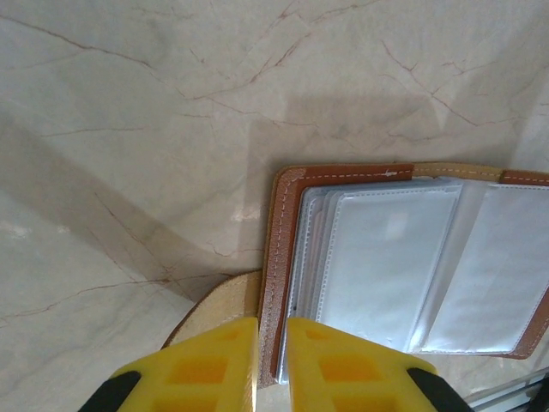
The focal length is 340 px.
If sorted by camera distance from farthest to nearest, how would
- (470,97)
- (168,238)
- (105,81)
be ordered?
(470,97) → (168,238) → (105,81)

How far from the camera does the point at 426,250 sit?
0.449ft

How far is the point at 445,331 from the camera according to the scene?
16.9 centimetres

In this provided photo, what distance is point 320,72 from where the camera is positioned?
0.10 m

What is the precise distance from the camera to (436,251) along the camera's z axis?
0.457 ft

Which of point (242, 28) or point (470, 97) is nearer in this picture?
point (242, 28)

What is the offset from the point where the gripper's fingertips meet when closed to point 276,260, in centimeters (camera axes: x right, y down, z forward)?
(0.2, -1.6, 2.9)

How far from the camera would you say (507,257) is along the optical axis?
0.16 m

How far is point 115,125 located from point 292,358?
72 mm

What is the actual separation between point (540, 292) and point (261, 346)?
0.483 feet

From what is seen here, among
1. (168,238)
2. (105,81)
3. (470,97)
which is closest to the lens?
(105,81)

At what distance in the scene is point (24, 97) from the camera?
0.08 m

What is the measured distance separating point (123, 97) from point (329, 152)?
0.07m

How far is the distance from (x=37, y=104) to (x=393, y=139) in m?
0.11

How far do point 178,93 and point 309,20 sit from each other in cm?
4.2

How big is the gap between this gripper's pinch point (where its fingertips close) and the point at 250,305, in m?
0.04

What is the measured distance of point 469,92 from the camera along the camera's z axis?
12.7 centimetres

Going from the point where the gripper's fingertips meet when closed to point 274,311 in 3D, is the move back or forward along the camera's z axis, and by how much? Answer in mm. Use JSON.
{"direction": "forward", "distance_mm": 38}

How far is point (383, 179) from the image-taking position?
12.4 cm

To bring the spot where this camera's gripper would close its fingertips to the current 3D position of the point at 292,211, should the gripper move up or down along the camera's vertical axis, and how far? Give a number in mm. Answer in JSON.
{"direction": "up", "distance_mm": 34}

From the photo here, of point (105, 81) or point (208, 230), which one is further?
point (208, 230)

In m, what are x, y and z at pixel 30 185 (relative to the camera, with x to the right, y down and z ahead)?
(-0.062, -0.006, 0.087)

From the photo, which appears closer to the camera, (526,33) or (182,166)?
(182,166)

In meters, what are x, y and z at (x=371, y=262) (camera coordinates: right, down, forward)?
(0.040, 0.021, 0.130)

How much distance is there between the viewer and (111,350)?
118 mm

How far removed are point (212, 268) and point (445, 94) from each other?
0.11 m

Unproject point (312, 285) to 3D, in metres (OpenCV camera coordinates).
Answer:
(0.016, 0.030, 0.128)
